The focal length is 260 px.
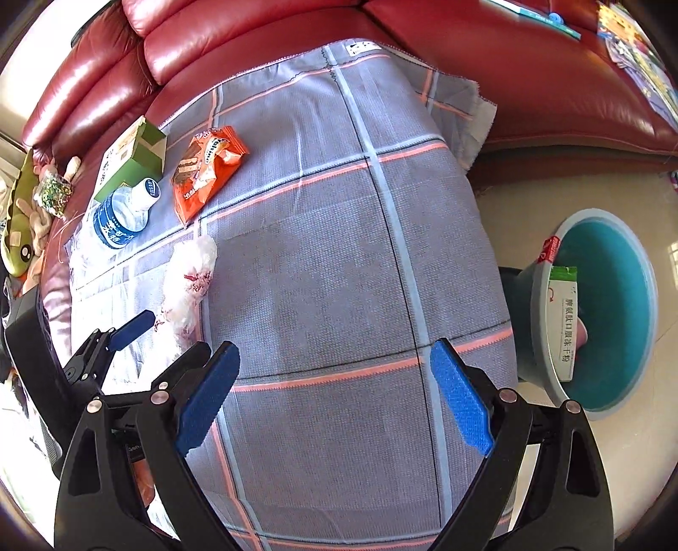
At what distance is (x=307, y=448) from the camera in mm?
154

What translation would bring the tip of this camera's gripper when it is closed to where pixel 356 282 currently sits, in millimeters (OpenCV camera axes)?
(13, -31, 44)

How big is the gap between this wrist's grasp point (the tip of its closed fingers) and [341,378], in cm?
4.5

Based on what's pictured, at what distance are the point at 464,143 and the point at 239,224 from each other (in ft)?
1.036

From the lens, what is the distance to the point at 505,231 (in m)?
0.590

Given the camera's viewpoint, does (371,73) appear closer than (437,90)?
Yes

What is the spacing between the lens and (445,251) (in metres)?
0.162

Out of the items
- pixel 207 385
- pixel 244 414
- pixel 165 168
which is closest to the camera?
pixel 207 385

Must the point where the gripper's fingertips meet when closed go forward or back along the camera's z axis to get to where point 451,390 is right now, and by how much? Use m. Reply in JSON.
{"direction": "back", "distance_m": 0.042}

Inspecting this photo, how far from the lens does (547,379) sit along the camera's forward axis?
0.538 ft

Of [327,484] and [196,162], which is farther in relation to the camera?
[196,162]

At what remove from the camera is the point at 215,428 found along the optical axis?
173mm

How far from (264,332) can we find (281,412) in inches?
2.37

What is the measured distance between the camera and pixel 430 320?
155 millimetres

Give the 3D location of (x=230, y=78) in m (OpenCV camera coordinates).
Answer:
(-0.153, -0.285, 0.280)

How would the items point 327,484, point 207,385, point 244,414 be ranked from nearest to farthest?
1. point 207,385
2. point 327,484
3. point 244,414

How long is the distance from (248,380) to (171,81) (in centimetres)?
85.6

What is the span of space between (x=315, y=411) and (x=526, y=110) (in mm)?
483

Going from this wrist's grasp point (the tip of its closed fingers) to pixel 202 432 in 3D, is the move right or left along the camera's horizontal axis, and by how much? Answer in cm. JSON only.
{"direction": "left", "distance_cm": 4.7}

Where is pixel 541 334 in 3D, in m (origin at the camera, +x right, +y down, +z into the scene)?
(0.184, 0.054, 0.174)

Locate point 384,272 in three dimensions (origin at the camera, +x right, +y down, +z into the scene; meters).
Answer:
(0.033, 0.000, 0.170)

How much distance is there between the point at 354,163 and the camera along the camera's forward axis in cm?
19.5

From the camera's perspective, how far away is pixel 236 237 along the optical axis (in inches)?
8.14

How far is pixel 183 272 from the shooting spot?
0.583ft

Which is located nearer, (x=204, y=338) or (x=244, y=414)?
(x=244, y=414)

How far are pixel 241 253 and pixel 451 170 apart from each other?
0.178 m
